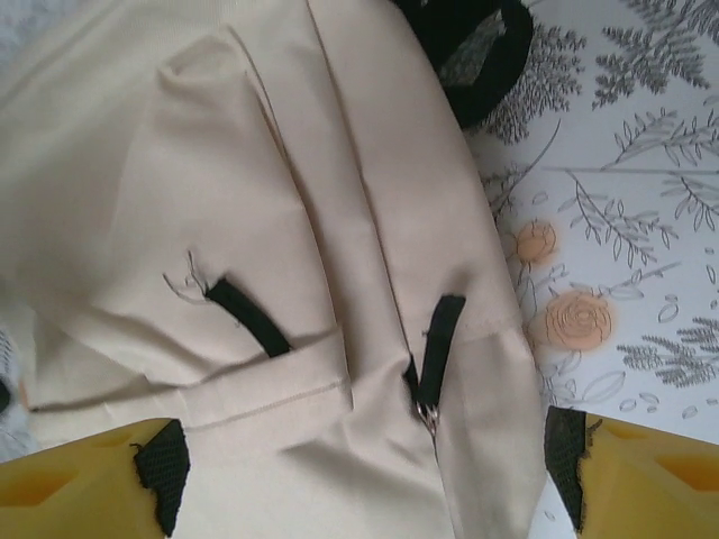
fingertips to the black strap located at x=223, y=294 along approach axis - 10 cm.
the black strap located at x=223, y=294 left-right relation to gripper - Left.
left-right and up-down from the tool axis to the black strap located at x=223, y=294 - Left 6 cm, down 2 cm.
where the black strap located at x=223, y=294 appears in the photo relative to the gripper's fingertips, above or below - Above.
